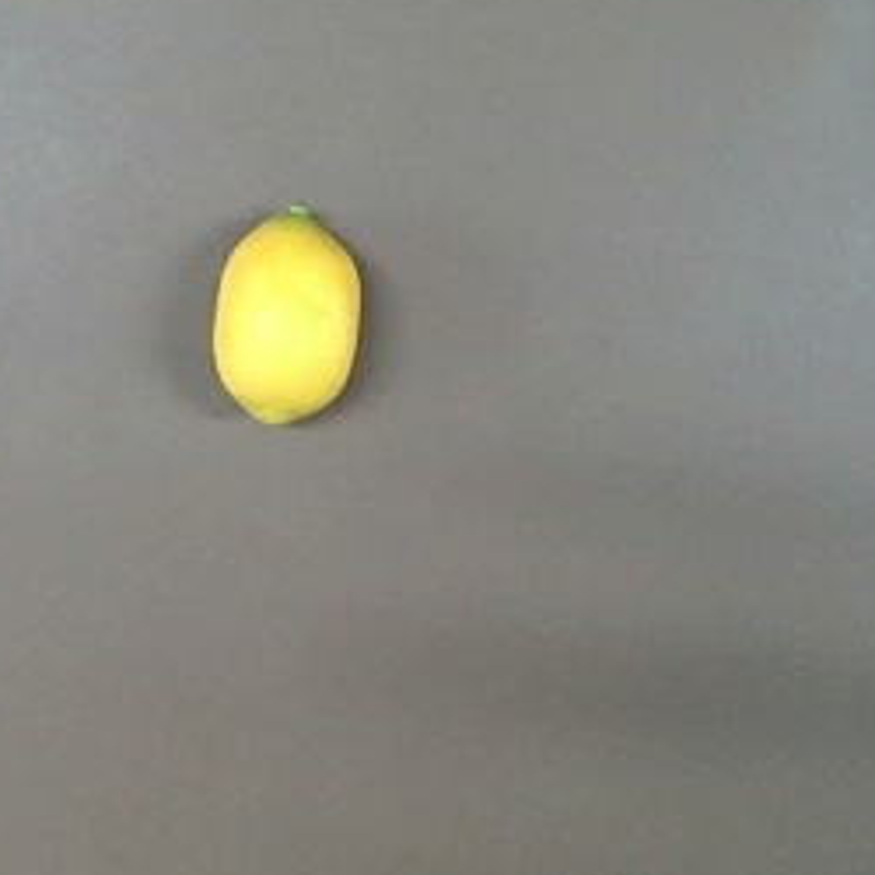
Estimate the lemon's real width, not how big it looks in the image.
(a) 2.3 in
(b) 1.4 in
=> (a)
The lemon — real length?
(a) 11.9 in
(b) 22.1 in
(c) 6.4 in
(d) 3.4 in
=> (d)
